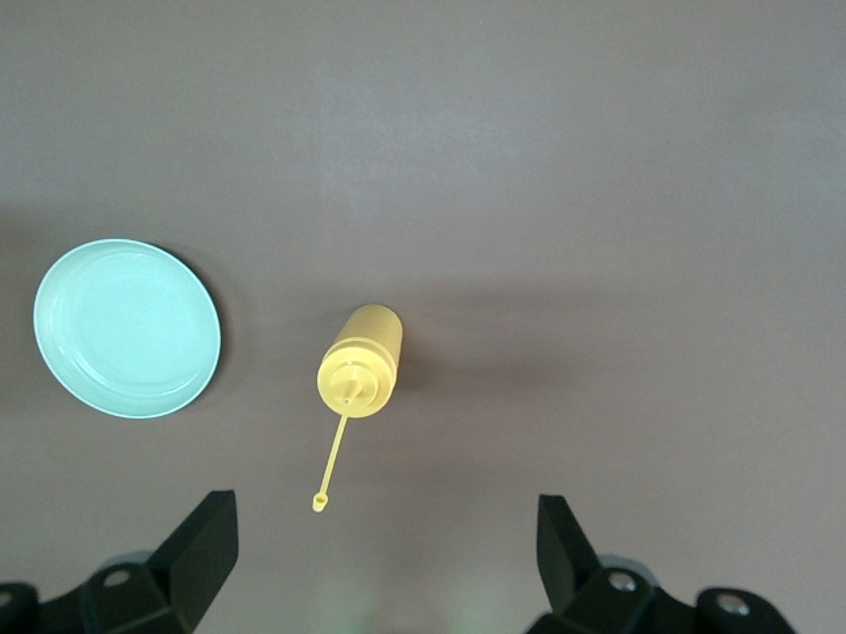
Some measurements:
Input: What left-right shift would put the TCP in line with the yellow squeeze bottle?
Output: left: 41 mm
